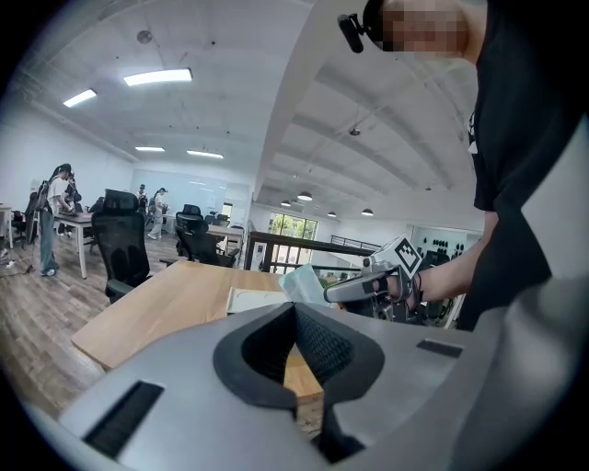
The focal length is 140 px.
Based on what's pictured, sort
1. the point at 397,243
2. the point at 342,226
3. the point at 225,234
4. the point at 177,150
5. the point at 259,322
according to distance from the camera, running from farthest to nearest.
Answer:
the point at 342,226 → the point at 177,150 → the point at 225,234 → the point at 397,243 → the point at 259,322

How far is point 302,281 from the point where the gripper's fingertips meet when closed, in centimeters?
9.6

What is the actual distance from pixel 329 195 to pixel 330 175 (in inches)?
57.86

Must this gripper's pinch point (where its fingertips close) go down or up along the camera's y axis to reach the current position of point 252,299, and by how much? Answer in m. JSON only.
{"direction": "down", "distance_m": 0.184}

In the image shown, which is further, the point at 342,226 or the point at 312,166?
the point at 342,226

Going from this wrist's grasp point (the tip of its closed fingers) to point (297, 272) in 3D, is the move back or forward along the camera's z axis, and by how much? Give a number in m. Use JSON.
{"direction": "forward", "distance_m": 0.099}

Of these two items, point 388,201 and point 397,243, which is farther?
point 388,201

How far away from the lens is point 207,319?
1.270 ft

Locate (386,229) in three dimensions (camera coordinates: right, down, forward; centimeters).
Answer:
(438.9, -28.8, 588.8)

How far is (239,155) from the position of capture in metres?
4.539

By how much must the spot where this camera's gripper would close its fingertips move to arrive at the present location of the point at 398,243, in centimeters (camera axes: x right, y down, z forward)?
(17.7, -4.0, 10.5)

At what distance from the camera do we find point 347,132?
3.025 m

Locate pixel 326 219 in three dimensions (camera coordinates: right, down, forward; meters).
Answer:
(1.622, -0.824, 6.931)

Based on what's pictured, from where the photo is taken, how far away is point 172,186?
409.7cm

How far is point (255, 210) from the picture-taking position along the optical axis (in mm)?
6243

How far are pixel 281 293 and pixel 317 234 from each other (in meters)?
6.513

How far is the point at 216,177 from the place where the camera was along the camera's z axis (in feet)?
15.997

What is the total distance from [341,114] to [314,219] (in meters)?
4.836

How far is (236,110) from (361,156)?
3.797 m

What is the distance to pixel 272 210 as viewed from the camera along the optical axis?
6.445 m

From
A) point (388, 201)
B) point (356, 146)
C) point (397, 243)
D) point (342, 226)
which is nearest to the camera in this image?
point (397, 243)

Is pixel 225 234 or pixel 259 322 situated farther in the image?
pixel 225 234

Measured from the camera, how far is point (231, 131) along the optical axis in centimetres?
352.9

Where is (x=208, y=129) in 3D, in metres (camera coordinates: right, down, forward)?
(-2.729, -3.394, 3.372)

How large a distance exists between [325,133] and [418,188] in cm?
441.7

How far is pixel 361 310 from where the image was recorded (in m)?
0.221

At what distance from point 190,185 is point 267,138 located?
15.167 ft
